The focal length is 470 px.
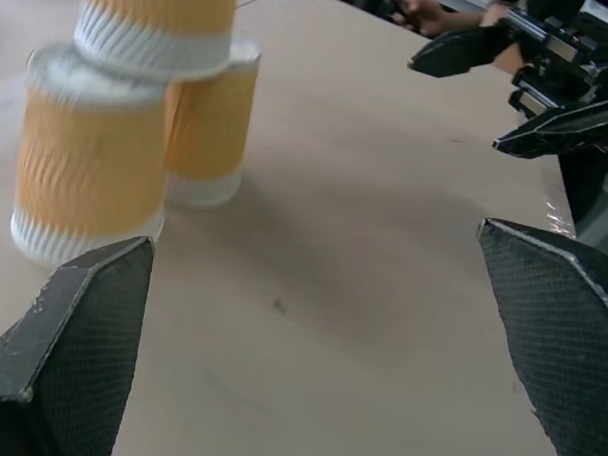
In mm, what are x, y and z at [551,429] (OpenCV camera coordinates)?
(40, 33, 79)

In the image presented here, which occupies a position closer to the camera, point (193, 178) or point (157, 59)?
point (157, 59)

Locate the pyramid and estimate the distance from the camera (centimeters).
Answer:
(135,101), 18.5 centimeters

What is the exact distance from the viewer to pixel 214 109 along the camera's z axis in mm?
242

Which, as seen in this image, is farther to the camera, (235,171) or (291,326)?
(235,171)

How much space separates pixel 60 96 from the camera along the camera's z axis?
0.175m

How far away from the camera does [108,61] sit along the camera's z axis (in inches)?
7.32

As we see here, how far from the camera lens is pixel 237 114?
9.88 inches

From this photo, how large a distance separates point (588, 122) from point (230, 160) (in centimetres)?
19.1

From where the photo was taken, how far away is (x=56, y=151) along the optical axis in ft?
0.606

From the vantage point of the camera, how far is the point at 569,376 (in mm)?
75

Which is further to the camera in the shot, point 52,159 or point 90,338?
point 52,159

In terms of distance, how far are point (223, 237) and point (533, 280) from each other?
17.8 cm

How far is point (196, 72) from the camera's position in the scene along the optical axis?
0.661ft

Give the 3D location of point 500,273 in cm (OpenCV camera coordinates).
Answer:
(3.9, 0.9, 9.6)

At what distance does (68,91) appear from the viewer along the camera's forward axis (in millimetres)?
175

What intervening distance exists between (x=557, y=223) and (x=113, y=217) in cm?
32.9

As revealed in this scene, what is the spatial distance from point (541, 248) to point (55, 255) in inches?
7.65
